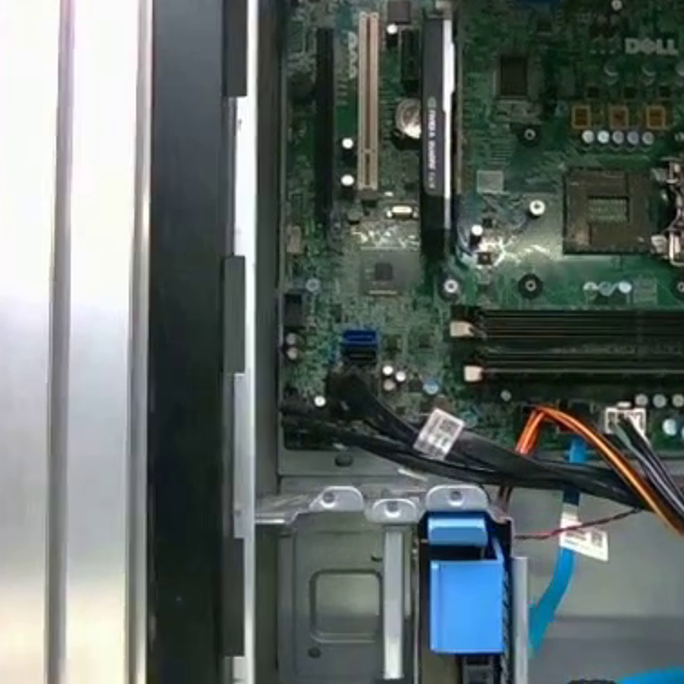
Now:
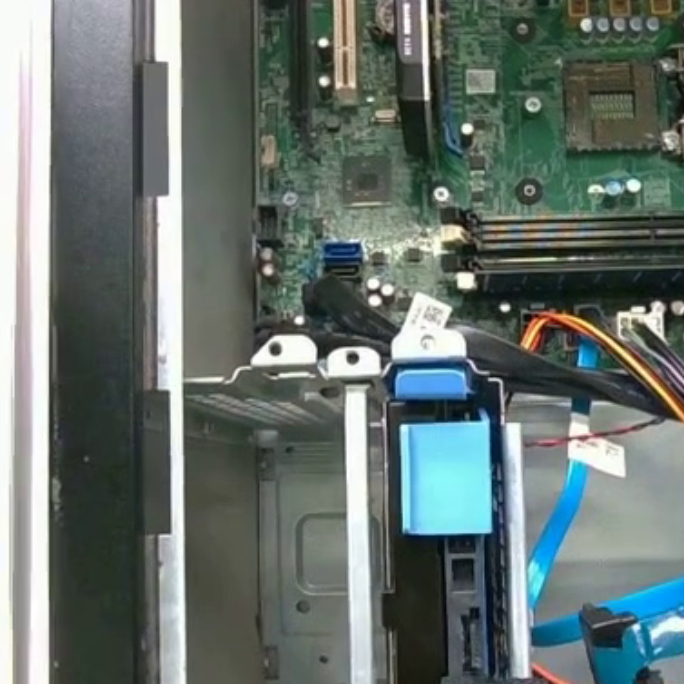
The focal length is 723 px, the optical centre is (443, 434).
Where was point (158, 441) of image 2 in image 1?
[234, 580]
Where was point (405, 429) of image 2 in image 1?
[435, 566]
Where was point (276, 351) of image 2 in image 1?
[329, 499]
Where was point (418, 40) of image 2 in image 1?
[441, 175]
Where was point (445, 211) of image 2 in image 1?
[455, 307]
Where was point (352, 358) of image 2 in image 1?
[392, 507]
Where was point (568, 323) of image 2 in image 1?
[562, 421]
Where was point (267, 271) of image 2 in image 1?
[291, 354]
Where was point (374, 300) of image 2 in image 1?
[388, 384]
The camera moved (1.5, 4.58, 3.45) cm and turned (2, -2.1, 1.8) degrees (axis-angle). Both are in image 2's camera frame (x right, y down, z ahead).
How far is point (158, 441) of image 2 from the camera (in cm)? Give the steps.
In image 1: (234, 580)
Lens distortion: small
With the camera's turn undone = (234, 580) rotated by (-2, 2.1, -1.8) degrees = (266, 611)
Disparity in y = 611 - 441 = 170 px
Pixels from centre = 611 - 434 = 177 px
Depth = (focal length * move down - pixels from centre * move ahead) / disparity = (723 * 4.58 - 177 * 3.45) / 170 = (3311.34 - 610.65) / 170 = 2700.69 / 170 = 15.9 cm
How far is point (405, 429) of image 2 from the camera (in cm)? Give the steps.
In image 1: (435, 566)
Lens distortion: small
With the camera's turn undone = (435, 566) rotated by (-2, 2.1, -1.8) degrees = (466, 592)
Disparity in y = 592 - 429 = 163 px
Pixels from centre = 592 - 434 = 158 px
Depth = (focal length * move down - pixels from centre * move ahead) / disparity = (723 * 4.58 - 158 * 3.45) / 163 = (3311.34 - 545.1) / 163 = 2766.24 / 163 = 17.0 cm
